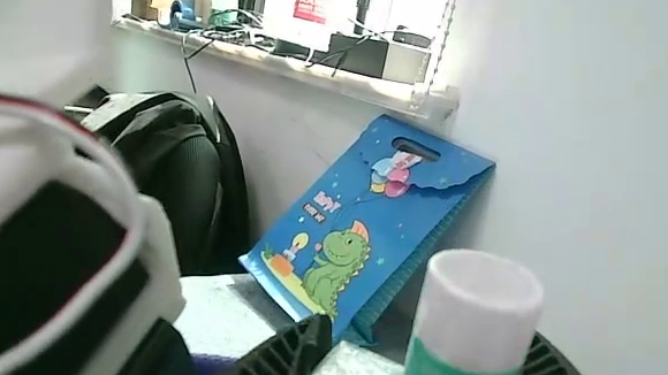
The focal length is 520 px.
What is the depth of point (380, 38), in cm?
71.5
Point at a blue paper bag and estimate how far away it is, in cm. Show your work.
Position in the image: (369, 229)
Edge pixels: (294, 317), (426, 132)
Span in the image = sqrt((426 - 294)^2 + (317 - 132)^2) = 227 px
Actual span: about 26.6 cm
Depth = focal length * actual span / span in the image = 520 * 26.6 / 227 = 60.9 cm
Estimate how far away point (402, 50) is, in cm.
70.1
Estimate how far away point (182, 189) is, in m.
0.740
